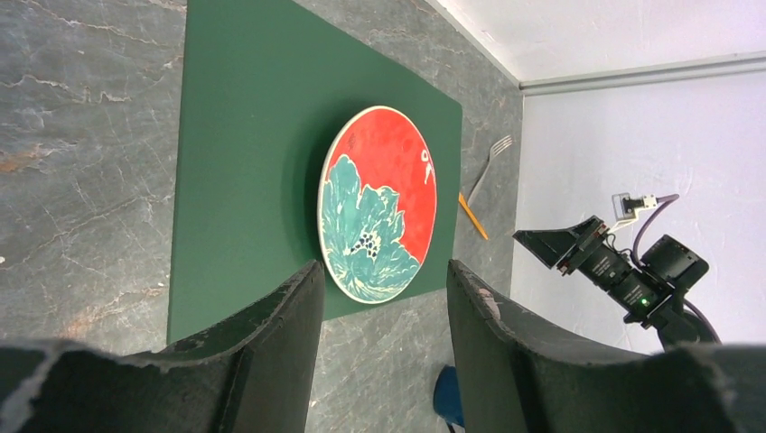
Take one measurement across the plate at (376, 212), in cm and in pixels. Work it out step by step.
True size ≈ 21.3 cm
Edge pixels: (371, 303), (382, 106)
Size in the image = √((382 - 371)² + (303 - 106)²) = 197 px
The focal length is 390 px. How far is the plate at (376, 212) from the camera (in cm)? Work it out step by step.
Distance from the camera = focal length × true size / size in the image = 390 × 21.3 / 197 = 42.2 cm
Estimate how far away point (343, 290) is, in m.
0.385
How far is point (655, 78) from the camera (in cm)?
78.4
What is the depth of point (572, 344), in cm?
7.2
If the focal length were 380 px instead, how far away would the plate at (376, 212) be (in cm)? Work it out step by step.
Distance from the camera = focal length × true size / size in the image = 380 × 21.3 / 197 = 41.1 cm
